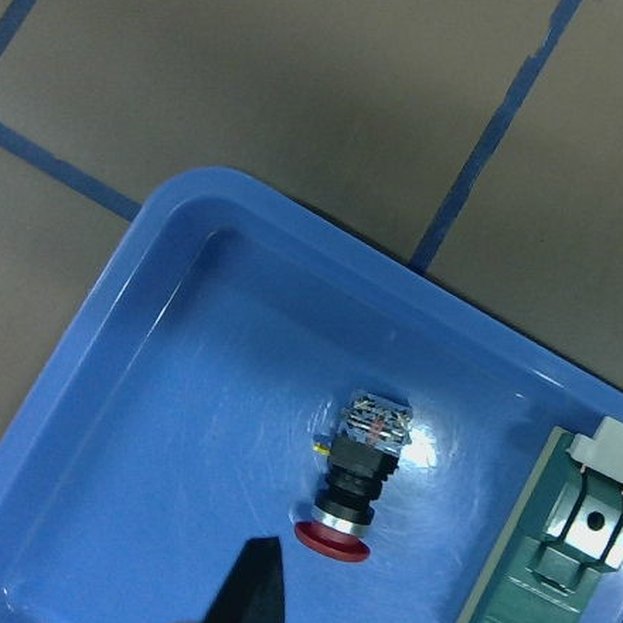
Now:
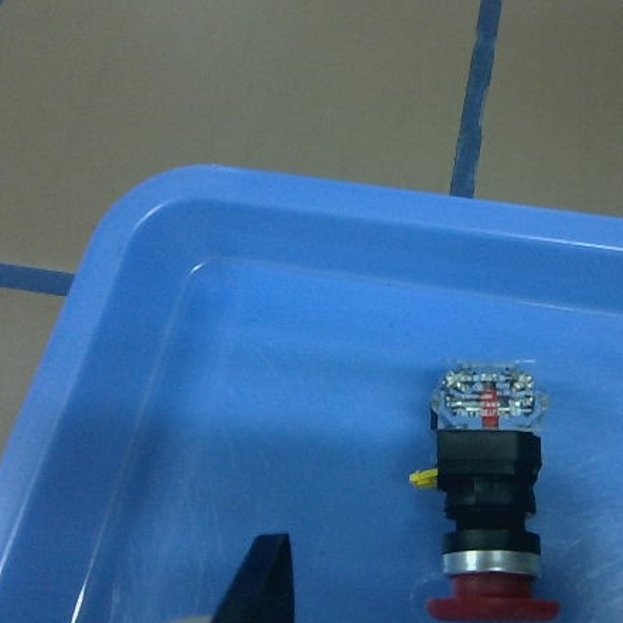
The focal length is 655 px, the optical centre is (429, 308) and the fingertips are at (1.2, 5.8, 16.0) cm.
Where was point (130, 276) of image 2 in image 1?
[165, 241]
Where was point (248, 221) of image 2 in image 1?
[262, 226]
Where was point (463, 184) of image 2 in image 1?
[435, 234]
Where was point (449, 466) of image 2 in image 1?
[335, 459]
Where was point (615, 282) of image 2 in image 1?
[503, 364]
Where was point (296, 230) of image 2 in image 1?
[298, 245]
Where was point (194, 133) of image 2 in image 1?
[241, 108]
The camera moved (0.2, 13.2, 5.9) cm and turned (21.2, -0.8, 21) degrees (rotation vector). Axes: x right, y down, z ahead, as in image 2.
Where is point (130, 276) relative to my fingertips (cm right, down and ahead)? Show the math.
Match in image 1: (165, 241)
Lens distortion: small
Without the rotation = (165, 241) rotated by (-21.2, 0.8, -21) degrees = (199, 587)
Parallax in y = 587 - 276 = 311 px
Pixels from centre = 587 - 308 = 279 px
Depth = (focal length × move down - pixels from centre × move ahead) / parallax = (655 × 13.2 - 279 × 5.9) / 311 = (8646 - 1646.1) / 311 = 6999.9 / 311 = 22.5 cm
Right of the camera = (x - centre x) × depth / focal length = (130 - 429) × 22.5 / 655 = -10.3 cm
Down from the camera = (y - centre y) × depth / focal length = (276 - 308) × 22.5 / 655 = -1.1 cm
Offset = (right, down, depth) - fingertips = (-10.3, -1.1, 22.5) - (1.2, 5.8, 16.0) = (-11.5, -6.9, 6.5) cm
Between the fingers? no
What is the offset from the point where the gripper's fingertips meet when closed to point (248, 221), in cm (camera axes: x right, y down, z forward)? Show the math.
Match in image 1: (262, 226)
Lens distortion: small
Without the rotation = (262, 226) rotated by (-21.2, 0.8, -21) degrees = (292, 534)
Parallax in y = 534 - 221 = 313 px
Pixels from centre = 534 - 308 = 226 px
Depth = (focal length × move down - pixels from centre × move ahead) / parallax = (655 × 13.2 - 226 × 5.9) / 313 = (8646 - 1333.4) / 313 = 7312.6 / 313 = 23.4 cm
Right of the camera = (x - centre x) × depth / focal length = (248 - 429) × 23.4 / 655 = -6.5 cm
Down from the camera = (y - centre y) × depth / focal length = (221 - 308) × 23.4 / 655 = -3.1 cm
Offset = (right, down, depth) - fingertips = (-6.5, -3.1, 23.4) - (1.2, 5.8, 16.0) = (-7.7, -8.9, 7.4) cm
Between the fingers? no
